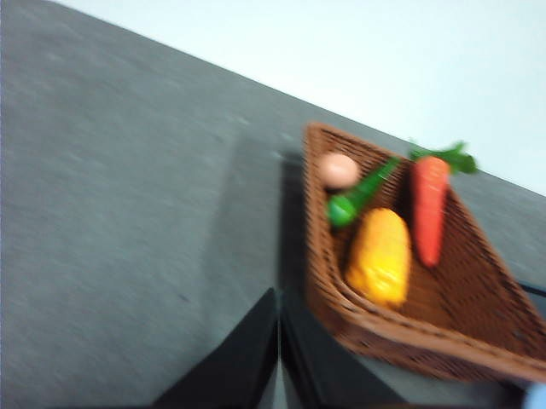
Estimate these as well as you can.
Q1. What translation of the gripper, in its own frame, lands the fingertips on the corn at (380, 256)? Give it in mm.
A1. In the gripper frame, the offset from the fingertips to the corn at (380, 256) is 76mm right, 70mm down and 160mm forward.

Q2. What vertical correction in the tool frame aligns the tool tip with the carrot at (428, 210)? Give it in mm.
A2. In the gripper frame, the vertical correction needed to align with the carrot at (428, 210) is 84mm down.

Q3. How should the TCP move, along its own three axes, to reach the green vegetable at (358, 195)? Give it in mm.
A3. Using the gripper's own axes, the move from the fingertips to the green vegetable at (358, 195) is 82mm right, 62mm down and 280mm forward.

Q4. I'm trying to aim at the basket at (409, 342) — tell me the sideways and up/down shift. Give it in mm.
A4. To face the basket at (409, 342) head-on, the hand should translate 75mm right and 84mm down.

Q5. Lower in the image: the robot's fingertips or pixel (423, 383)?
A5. In the image, pixel (423, 383) appears lower than the robot's fingertips.

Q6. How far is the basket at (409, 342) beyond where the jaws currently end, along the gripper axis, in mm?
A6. The along-axis distance from the fingertips to the basket at (409, 342) works out to 81mm.

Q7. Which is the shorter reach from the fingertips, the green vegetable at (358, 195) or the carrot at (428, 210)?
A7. Comparing distances from the fingertips to the green vegetable at (358, 195) and to the carrot at (428, 210), the shorter one belongs to the green vegetable.

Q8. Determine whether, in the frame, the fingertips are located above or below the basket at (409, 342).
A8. The fingertips appear above the basket at (409, 342) in the frame.

